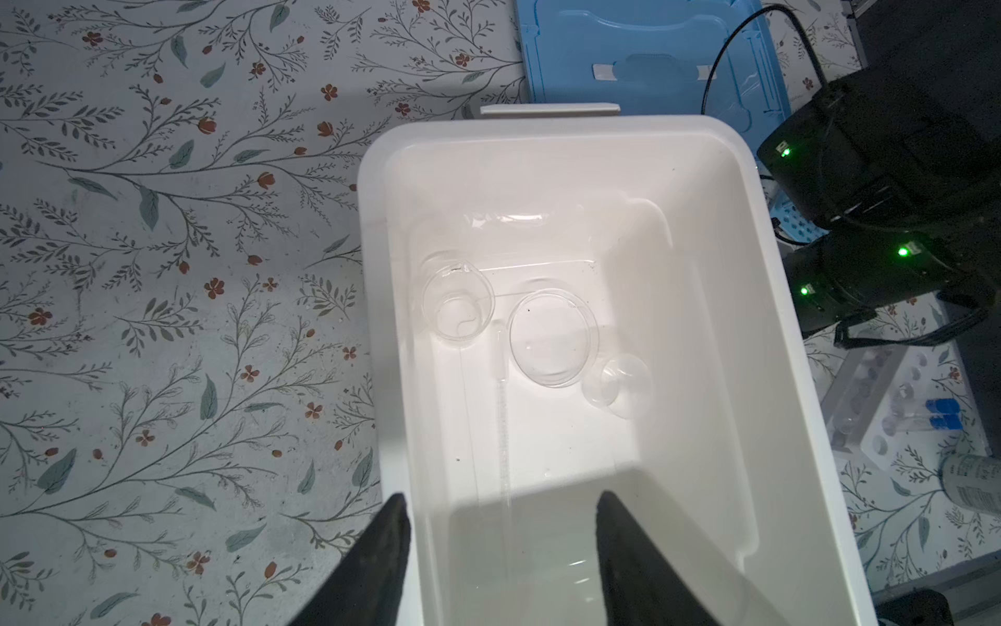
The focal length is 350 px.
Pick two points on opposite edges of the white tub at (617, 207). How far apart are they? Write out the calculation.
Real size ~ 23.4 cm
Edge pixels: (375, 395), (806, 361)
Size in the image = sqrt((806 - 375)**2 + (395 - 361)**2) = 432 px
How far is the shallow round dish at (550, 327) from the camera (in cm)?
36.6
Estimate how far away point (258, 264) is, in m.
0.324
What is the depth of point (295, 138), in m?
0.349
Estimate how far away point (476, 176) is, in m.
0.216
